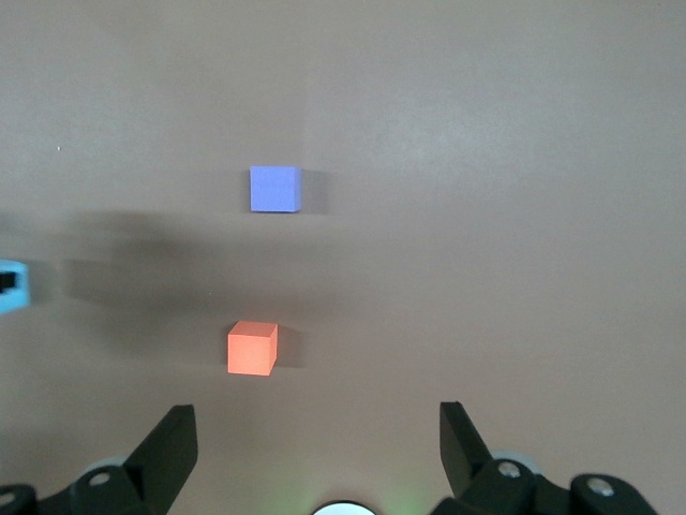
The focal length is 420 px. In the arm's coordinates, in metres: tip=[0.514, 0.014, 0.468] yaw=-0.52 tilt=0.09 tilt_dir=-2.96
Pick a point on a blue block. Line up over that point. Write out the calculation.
Blue block: at (274, 185)
Where the gripper would land: (355, 245)
Offset right in the picture ~ -0.106 m
Offset up in the picture ~ 0.092 m
Picture right, in the arm's axes = (cos(yaw), sin(yaw)) = (cos(-0.52), sin(-0.52)) = (0.868, -0.497)
Picture up, in the arm's axes = (-sin(yaw), cos(yaw)) = (0.497, 0.868)
Move = offset right * picture right + offset up * picture up = -0.106 * (0.868, -0.497) + 0.092 * (0.497, 0.868) = (-0.046, 0.133) m
Target = tip + move = (0.514, 0.014) + (-0.046, 0.133) = (0.468, 0.147) m
Distance to move = sqrt((-0.046)**2 + 0.133**2) = 0.141 m
Lined up to begin with (within 0.02 m)? 0.141 >= 0.02, so no
